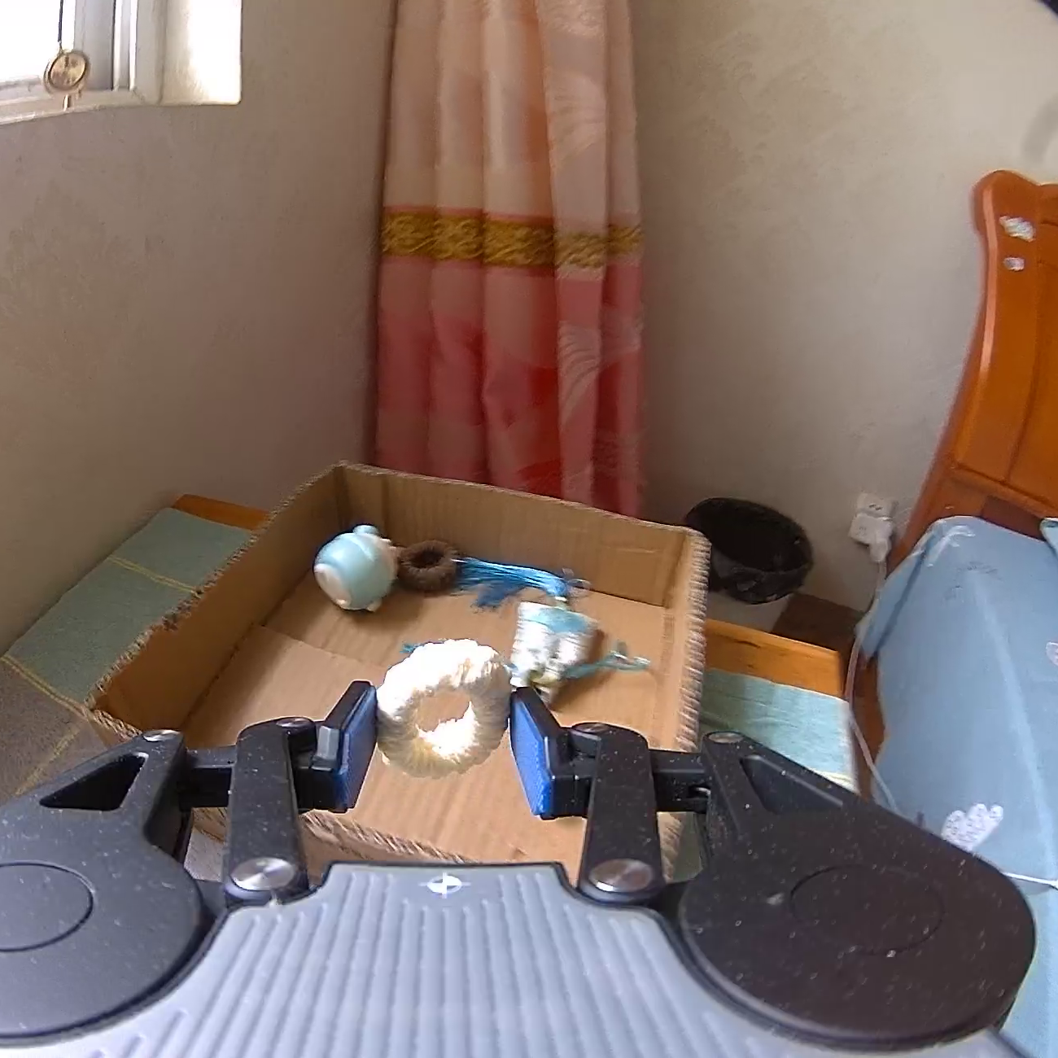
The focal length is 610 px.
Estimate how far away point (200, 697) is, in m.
0.315
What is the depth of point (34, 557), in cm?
38.2
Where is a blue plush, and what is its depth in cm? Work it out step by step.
Pixel: (354, 576)
Endpoints: (328, 598), (388, 539)
Size in the image = √((388 − 328)² + (598 − 539)²) = 84 px
Physical size ≈ 5.1 cm
Distance from the camera = focal length × physical size / size in the image = 610 × 5.1 / 84 = 37.0 cm
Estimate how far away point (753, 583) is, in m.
0.928
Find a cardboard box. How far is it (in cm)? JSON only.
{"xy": [696, 602], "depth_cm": 29.9}
